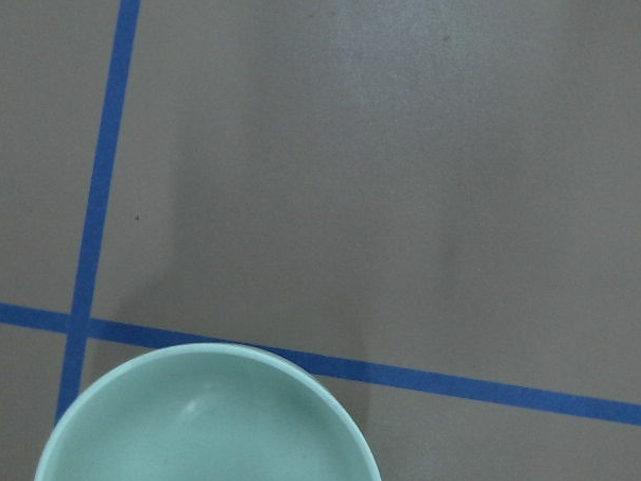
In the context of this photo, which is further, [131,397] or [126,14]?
[126,14]

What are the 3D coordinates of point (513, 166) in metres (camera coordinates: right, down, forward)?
(0.092, -0.036, 0.234)

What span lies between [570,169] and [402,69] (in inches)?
3.67

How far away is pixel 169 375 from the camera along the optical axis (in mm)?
207

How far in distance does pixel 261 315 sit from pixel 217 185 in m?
0.067

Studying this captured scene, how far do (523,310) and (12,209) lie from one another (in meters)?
0.255

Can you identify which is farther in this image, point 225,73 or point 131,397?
point 225,73

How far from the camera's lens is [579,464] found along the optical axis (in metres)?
0.233

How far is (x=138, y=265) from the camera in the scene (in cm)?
24.0

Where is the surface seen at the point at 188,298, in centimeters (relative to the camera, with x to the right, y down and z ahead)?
(-6.5, 2.9, 24.0)

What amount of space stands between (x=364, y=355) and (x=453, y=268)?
0.197ft

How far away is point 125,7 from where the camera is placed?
0.240 m

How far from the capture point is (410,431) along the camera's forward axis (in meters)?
0.236

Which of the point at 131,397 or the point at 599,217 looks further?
the point at 599,217

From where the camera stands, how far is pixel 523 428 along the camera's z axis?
0.234 m

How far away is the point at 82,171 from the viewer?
9.48 inches

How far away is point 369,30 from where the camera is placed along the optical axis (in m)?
0.236

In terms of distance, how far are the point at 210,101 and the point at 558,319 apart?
7.78 inches

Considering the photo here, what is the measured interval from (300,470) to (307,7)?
22.1 centimetres

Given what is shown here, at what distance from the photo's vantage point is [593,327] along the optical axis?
0.233 meters

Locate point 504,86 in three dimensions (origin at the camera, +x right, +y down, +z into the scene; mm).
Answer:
(88, -74, 234)
